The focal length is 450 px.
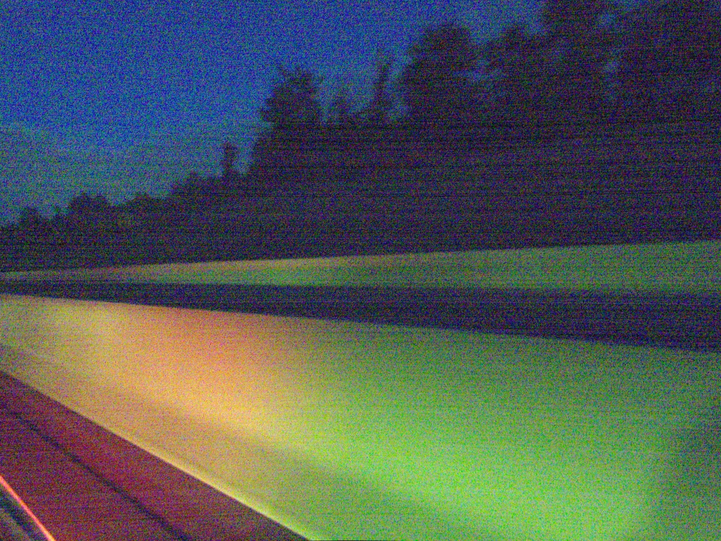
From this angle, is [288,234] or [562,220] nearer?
[562,220]

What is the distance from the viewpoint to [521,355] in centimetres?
200

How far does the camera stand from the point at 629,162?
93.4ft

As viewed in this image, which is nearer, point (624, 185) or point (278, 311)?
point (278, 311)

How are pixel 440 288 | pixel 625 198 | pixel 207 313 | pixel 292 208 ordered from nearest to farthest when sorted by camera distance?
pixel 440 288
pixel 207 313
pixel 625 198
pixel 292 208

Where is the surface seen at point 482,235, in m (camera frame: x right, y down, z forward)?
(7.66, -2.13, 28.39)

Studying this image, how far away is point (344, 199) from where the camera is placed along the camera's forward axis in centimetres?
4531

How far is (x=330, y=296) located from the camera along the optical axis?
515cm

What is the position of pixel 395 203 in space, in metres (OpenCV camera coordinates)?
(2.99, -5.60, 38.68)

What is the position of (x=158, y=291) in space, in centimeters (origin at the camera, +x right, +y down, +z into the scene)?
(-344, 35, 759)

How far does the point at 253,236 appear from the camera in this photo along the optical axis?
154 ft

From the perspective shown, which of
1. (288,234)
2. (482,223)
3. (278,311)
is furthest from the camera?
(288,234)

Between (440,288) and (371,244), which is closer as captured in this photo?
(440,288)

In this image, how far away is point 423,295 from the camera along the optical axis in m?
4.30

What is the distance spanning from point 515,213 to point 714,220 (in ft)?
34.4

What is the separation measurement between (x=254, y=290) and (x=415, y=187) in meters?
35.2

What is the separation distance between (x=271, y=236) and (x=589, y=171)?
28525 millimetres

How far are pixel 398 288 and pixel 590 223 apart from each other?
23.6 m

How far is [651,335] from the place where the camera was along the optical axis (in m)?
2.71

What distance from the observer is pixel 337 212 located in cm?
4289

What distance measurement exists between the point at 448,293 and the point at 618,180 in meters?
27.7

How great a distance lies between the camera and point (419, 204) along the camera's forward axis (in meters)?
36.3

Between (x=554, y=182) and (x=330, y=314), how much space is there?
29441 millimetres
